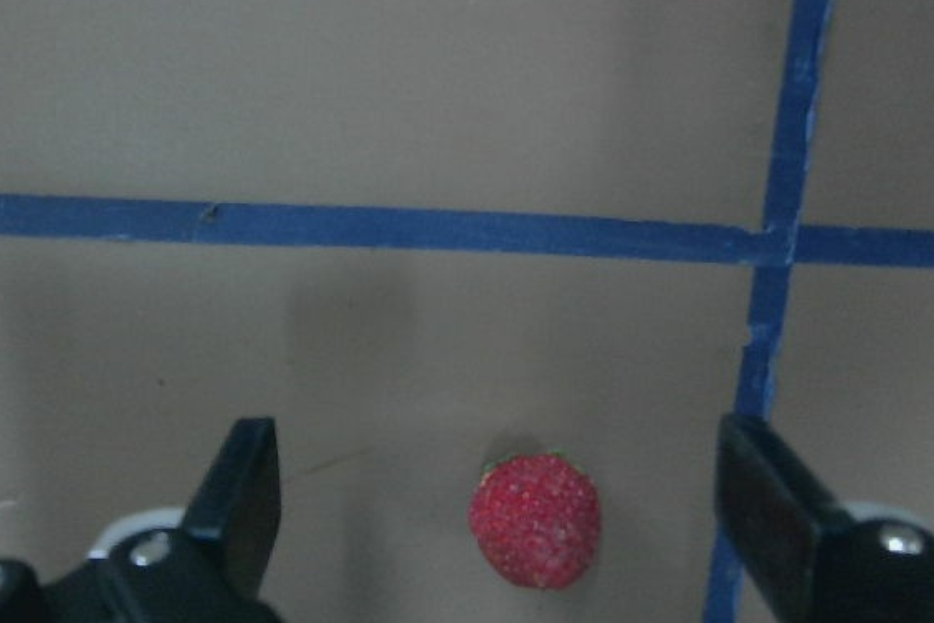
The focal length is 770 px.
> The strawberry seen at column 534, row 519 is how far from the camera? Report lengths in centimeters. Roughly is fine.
Close to 18 cm.
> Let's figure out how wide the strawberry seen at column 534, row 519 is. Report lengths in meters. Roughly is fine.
It measures about 0.03 m.
